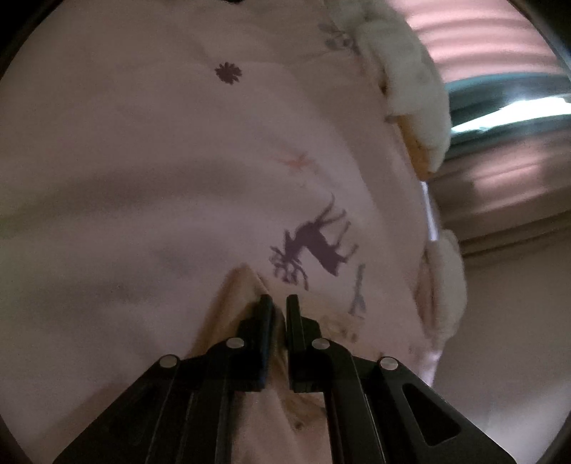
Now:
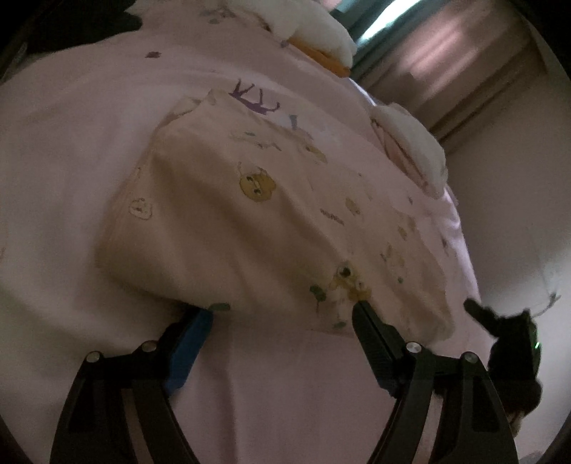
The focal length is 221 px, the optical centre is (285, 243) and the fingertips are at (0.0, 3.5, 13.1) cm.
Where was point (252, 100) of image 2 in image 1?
[330, 239]
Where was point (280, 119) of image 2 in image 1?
[347, 280]
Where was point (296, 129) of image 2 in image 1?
[358, 294]
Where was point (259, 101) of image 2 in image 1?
[337, 241]
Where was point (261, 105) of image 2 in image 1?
[336, 250]
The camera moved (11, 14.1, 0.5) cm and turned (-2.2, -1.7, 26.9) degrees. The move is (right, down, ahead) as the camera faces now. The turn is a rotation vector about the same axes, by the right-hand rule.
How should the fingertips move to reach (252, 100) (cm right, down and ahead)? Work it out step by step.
Match in image 1: (330, 239)
Lens distortion: too large to triangulate
Depth by eye ≈ 22.5 cm
Right of the camera ≈ -4.0 cm
Down from the camera ≈ -17.3 cm
Offset = (right, down, depth) − fingertips = (-4.0, -17.3, 22.5) − (0.0, 3.5, 13.1) = (-4.0, -20.8, 9.4) cm
Would closing now pinch that exact spot? no
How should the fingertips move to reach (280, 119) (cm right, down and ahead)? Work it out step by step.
Match in image 1: (347, 280)
Lens distortion: too large to triangulate
Depth by eye ≈ 23.4 cm
Right of the camera ≈ -0.6 cm
Down from the camera ≈ -14.7 cm
Offset = (right, down, depth) − fingertips = (-0.6, -14.7, 23.4) − (0.0, 3.5, 13.1) = (-0.6, -18.2, 10.3) cm
Would closing now pinch that exact spot? no
